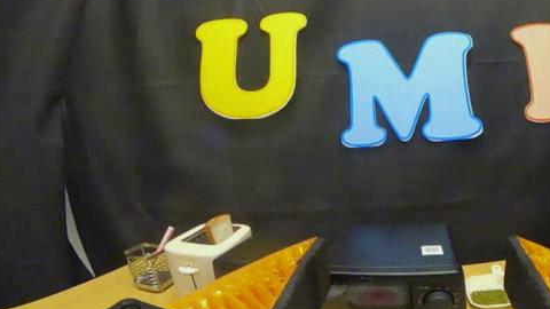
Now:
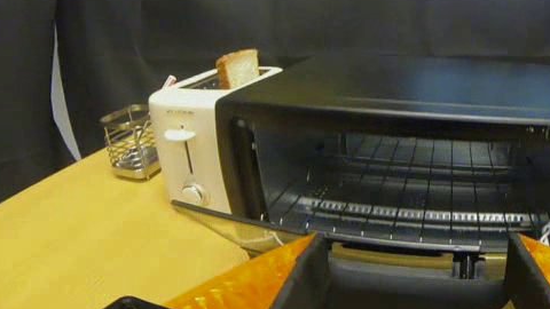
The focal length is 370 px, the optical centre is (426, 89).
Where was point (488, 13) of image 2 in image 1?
[400, 174]
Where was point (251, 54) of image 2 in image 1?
[226, 218]
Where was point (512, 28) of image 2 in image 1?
[419, 183]
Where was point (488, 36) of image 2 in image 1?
[401, 191]
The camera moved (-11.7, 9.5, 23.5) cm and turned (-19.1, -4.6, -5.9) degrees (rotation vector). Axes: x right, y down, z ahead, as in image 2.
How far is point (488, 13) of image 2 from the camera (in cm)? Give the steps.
In image 1: (400, 174)
Lens distortion: too large to triangulate
Depth by eye: about 66.1 cm
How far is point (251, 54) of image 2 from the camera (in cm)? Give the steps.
In image 1: (226, 218)
Lens distortion: too large to triangulate
Depth by eye: about 48.3 cm
